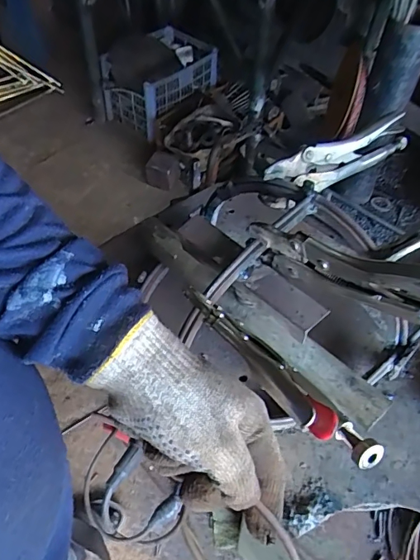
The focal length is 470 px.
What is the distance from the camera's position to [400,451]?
1.265 ft

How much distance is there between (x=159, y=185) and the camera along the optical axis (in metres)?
1.86

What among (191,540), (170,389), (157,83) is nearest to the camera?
(170,389)

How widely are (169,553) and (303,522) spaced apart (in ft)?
2.84

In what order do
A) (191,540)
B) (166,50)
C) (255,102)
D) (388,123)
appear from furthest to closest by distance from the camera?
1. (166,50)
2. (255,102)
3. (191,540)
4. (388,123)

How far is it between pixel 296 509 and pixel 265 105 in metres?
2.00

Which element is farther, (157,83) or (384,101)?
(157,83)

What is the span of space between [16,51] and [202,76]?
0.94m

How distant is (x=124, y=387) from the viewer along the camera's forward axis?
0.28m

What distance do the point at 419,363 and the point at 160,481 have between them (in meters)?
0.89

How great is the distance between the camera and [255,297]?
38.0 centimetres

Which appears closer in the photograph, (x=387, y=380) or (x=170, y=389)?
(x=170, y=389)

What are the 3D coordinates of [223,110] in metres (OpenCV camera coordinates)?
(0.053, -0.677, 1.913)

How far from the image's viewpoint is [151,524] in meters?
0.81

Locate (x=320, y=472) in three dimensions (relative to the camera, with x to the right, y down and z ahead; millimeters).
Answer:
(89, 156, 371)

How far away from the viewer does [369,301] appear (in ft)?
1.05

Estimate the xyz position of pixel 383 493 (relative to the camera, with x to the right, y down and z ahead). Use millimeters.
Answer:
(136, 169, 362)

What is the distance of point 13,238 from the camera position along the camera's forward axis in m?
0.27

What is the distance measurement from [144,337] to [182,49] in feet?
7.19

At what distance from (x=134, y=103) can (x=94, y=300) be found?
187.5 centimetres

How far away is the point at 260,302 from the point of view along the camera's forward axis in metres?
0.38

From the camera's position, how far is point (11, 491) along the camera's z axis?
0.24m

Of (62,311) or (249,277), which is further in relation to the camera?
(249,277)
